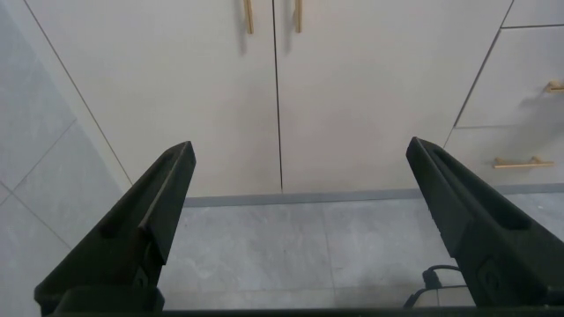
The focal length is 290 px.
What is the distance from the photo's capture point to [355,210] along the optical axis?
926 mm

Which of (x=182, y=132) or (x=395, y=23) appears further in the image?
(x=182, y=132)

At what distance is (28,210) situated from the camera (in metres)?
0.538

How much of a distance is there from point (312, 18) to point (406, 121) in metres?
0.330

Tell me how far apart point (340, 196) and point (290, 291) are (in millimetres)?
343

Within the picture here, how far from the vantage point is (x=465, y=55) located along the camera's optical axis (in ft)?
1.815

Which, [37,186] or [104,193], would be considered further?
[104,193]

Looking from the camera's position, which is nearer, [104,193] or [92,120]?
[92,120]

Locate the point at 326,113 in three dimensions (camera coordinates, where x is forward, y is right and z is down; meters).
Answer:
(0.639, 0.102, -0.107)

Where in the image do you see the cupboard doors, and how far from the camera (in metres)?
(353, 88), 0.597 metres

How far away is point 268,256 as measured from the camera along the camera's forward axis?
0.819 metres

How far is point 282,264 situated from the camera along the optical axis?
31.55 inches

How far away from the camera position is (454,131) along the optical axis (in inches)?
26.90

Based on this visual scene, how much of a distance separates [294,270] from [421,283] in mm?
338

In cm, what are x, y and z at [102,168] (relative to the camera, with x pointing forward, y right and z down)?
(72.5, -45.6, 2.0)

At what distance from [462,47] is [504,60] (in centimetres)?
9.9

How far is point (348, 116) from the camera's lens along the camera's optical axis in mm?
647

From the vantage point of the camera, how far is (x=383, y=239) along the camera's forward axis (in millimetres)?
850
